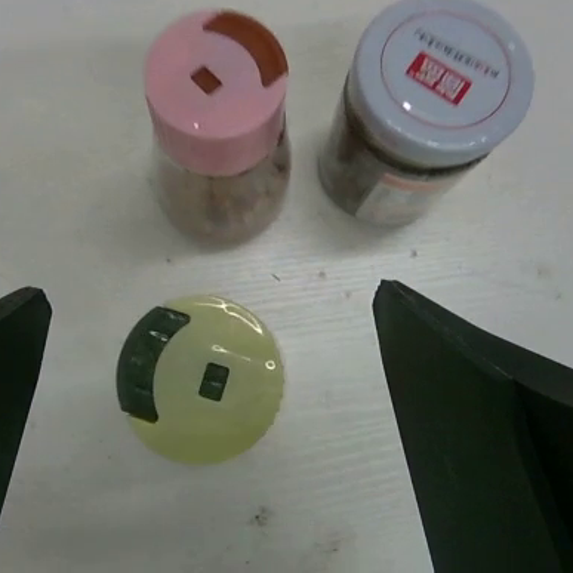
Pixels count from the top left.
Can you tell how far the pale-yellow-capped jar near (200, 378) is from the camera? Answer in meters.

0.159 m

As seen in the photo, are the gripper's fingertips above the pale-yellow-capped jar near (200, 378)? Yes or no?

Yes

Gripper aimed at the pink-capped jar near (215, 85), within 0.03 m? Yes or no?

Yes

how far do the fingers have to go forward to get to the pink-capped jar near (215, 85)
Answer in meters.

0.070 m

